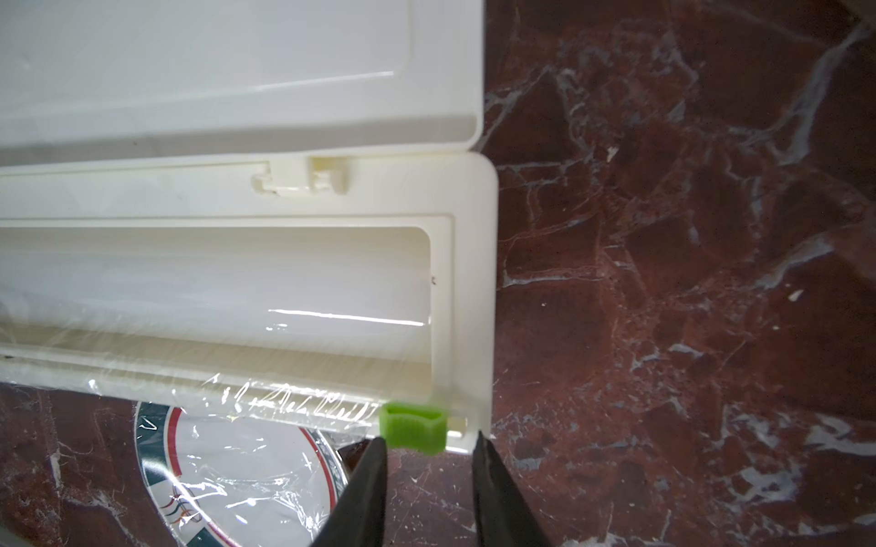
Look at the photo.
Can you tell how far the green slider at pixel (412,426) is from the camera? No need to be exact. 10 centimeters
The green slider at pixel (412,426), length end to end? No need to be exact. 2 centimeters
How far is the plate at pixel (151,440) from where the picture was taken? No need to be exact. 24 centimeters
